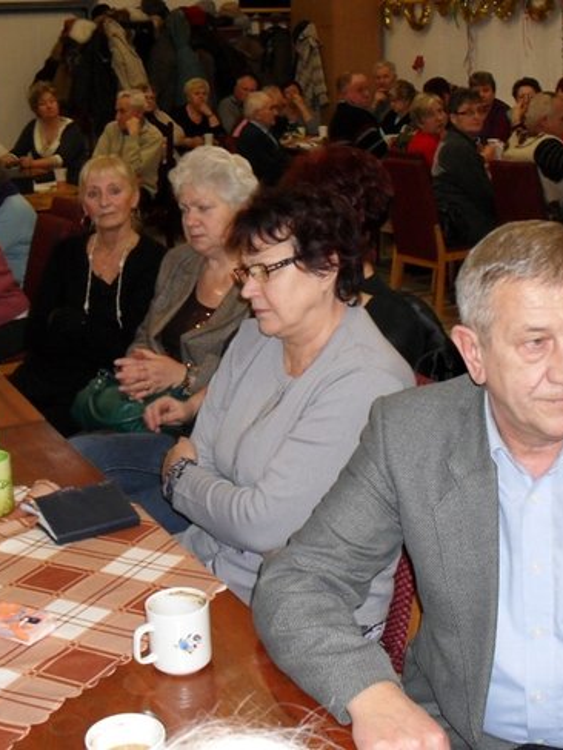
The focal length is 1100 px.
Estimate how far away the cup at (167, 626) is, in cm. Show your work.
Edges: (173, 586), (173, 676)
Real size ≈ 11.2 cm
Size in the image = 676 - 586 = 90 px
Depth = focal length × real size / size in the image = 1100 × 11.2 / 90 = 136.9 cm
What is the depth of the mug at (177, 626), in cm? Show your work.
Edges: (173, 586), (173, 676)
Real size ≈ 11.2 cm
Size in the image = 676 - 586 = 90 px
Depth = focal length × real size / size in the image = 1100 × 11.2 / 90 = 136.9 cm
